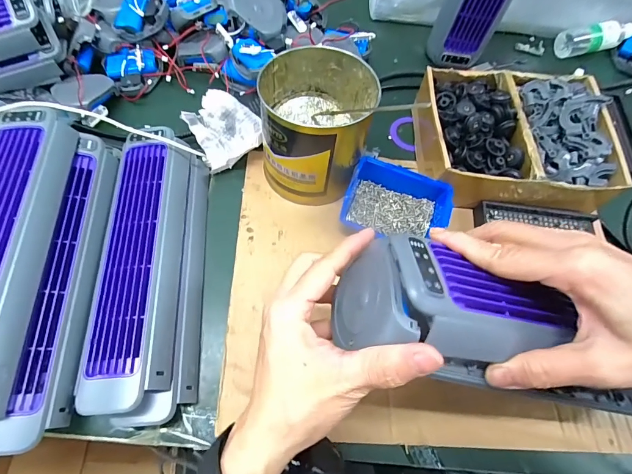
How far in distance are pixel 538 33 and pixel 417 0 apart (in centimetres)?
21.0

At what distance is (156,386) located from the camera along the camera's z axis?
0.295 meters

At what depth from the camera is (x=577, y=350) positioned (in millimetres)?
205

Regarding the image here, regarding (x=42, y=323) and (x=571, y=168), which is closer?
(x=42, y=323)

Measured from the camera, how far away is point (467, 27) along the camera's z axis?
20.42 inches

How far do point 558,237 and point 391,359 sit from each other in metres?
0.128

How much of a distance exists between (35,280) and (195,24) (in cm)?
40.6

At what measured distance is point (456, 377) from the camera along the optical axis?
0.783 feet

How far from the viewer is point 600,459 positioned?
14.11 inches

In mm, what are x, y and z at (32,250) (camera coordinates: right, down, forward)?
(-251, 12, 304)

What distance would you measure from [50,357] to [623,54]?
0.872m

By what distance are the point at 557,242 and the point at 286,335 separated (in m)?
0.171

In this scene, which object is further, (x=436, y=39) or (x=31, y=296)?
(x=436, y=39)

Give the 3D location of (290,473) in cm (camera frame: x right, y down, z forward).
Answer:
(-1.7, 15.6, 23.7)

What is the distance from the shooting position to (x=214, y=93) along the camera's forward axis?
16.53 inches

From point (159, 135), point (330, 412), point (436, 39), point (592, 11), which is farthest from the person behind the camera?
point (592, 11)

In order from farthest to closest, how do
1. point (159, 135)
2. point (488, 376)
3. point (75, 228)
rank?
point (159, 135) > point (75, 228) > point (488, 376)

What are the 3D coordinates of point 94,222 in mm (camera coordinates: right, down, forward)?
(-225, -15, 351)

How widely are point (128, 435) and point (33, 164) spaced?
0.879 ft

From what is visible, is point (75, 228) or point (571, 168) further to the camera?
point (571, 168)

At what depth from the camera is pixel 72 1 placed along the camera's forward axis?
0.474m

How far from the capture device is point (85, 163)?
36.4 cm

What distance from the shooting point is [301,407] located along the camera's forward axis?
200mm
